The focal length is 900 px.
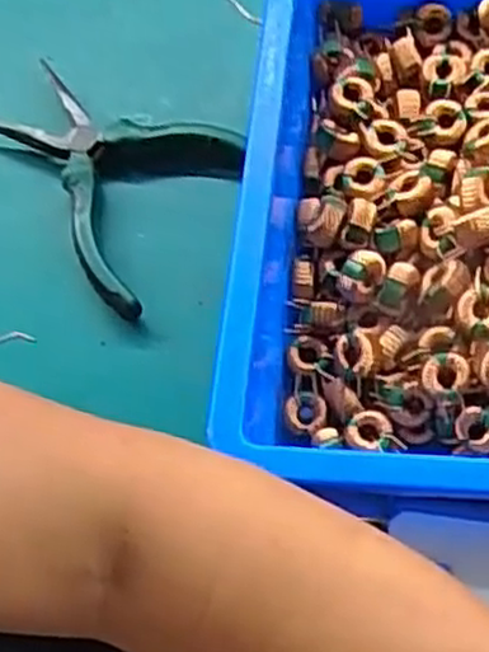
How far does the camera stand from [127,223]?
1.579ft

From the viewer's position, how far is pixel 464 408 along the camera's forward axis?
375 mm

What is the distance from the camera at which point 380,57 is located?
1.535 feet

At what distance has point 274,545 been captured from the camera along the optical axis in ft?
0.965

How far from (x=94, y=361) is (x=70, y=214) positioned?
0.258 feet

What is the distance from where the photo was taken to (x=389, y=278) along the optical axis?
0.396 meters

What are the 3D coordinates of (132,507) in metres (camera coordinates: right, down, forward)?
(-0.037, 0.061, 0.296)

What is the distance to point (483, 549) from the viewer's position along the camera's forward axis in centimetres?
34.6

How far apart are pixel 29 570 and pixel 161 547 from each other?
4.2 cm

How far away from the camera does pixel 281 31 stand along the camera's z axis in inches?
16.32

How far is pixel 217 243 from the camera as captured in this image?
0.469 metres

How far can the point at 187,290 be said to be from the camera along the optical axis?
0.460 meters

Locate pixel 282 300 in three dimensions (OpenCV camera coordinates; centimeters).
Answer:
(1.9, -1.1, 42.8)

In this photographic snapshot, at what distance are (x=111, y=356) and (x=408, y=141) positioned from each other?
0.176 m

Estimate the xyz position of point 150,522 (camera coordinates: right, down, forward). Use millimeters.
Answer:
(-31, 66, 295)

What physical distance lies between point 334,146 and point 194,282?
0.096 metres
